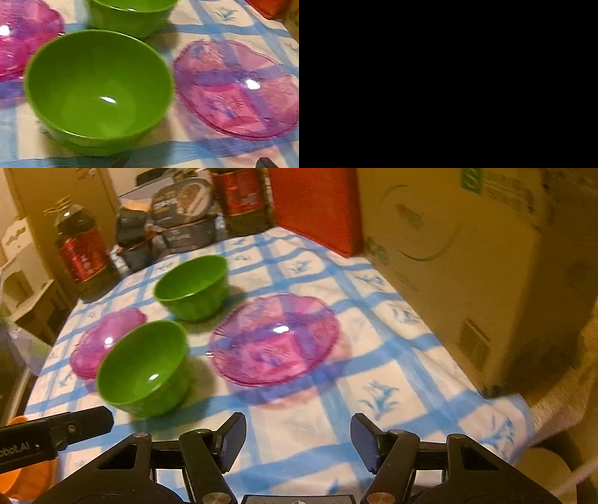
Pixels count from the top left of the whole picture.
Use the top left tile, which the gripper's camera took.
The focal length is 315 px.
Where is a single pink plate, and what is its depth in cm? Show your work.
Position in the image: (237, 90)
Edges: (174, 59), (298, 122)
Apparent span = sqrt((298 - 174)^2 + (122 - 59)^2) = 139 px
True span: about 18.0 cm
Distance = focal length * true span / apparent span = 315 * 18.0 / 139 = 40.8 cm
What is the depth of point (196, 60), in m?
0.45
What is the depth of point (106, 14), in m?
0.40
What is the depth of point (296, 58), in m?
0.56
